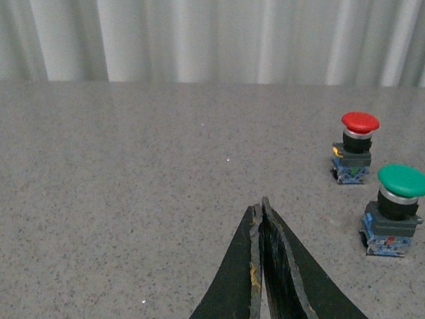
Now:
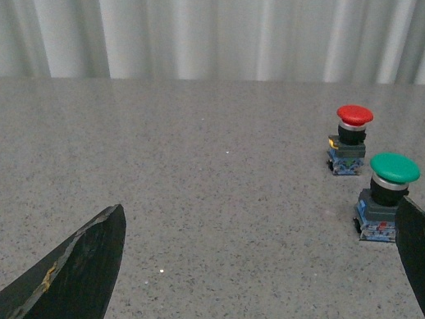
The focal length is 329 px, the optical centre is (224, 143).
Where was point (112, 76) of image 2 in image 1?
[111, 79]
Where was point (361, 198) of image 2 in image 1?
[368, 211]
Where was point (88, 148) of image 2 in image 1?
[85, 156]
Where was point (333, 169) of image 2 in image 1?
[337, 178]
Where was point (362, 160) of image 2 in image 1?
[367, 168]
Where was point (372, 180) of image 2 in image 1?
[380, 192]
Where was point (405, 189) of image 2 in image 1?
[415, 202]
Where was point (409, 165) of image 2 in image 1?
[419, 178]
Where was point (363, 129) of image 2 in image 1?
[368, 138]
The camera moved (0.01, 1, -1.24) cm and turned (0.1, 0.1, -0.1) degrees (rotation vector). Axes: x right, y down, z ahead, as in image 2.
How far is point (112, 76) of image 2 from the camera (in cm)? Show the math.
Same point in image 1: (111, 79)
Lens distortion: small
Without the rotation = (111, 79) rotated by (-0.1, -0.1, 0.1) degrees = (111, 79)
Disparity in y = 79 - 76 = 3 px, too small to triangulate
Depth ≈ 67.7 cm
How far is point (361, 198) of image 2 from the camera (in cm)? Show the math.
Same point in image 1: (368, 211)
Lens distortion: small
Without the rotation = (368, 211) rotated by (-0.1, -0.1, 0.1) degrees = (367, 212)
Disparity in y = 212 - 198 = 14 px
Pixels from centre = 212 - 143 = 69 px
Depth = (focal length * move down - pixels from centre * move ahead) / disparity = (329 * 1 - 69 * (-1.24)) / 14 = (329 - (-85.56)) / 14 = 414.56 / 14 = 29.6 cm
